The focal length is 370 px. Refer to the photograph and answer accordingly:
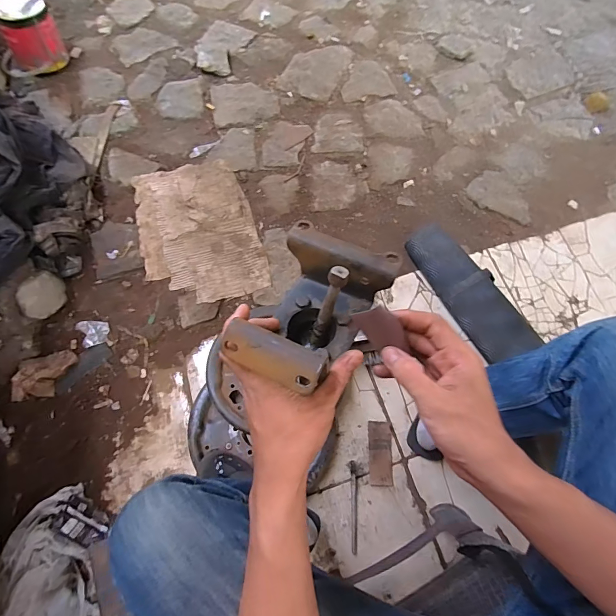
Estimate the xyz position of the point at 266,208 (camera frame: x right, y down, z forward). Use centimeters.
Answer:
(-11.2, -27.1, 102.3)

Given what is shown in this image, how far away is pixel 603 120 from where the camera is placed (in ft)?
3.902

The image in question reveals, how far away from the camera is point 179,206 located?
1007 mm

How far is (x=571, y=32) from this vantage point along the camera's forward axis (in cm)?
128.1

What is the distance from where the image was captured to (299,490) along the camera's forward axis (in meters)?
0.293

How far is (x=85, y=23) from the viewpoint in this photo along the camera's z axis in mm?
1296

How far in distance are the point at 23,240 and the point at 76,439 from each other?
0.456 m

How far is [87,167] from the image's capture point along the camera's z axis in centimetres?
103.3

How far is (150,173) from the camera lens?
1055 mm

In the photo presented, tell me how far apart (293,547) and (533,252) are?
0.989m

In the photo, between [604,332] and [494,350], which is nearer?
[604,332]

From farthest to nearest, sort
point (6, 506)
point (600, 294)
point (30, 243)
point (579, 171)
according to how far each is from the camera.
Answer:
1. point (579, 171)
2. point (600, 294)
3. point (30, 243)
4. point (6, 506)

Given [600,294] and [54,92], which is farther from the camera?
[54,92]

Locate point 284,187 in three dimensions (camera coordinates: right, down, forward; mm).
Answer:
(-67, -338, 1052)

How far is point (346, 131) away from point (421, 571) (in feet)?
3.651

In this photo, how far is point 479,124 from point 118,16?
1.268 metres

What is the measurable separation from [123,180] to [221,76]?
501 millimetres

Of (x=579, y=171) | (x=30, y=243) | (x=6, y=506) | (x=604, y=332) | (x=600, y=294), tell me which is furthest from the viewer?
(x=579, y=171)

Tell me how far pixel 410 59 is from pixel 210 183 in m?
0.807

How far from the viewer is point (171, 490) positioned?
1.126 ft

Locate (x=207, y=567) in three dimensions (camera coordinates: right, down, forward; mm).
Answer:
(-82, 212, 306)

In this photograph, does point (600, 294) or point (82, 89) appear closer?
point (600, 294)

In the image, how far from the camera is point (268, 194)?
1041 millimetres
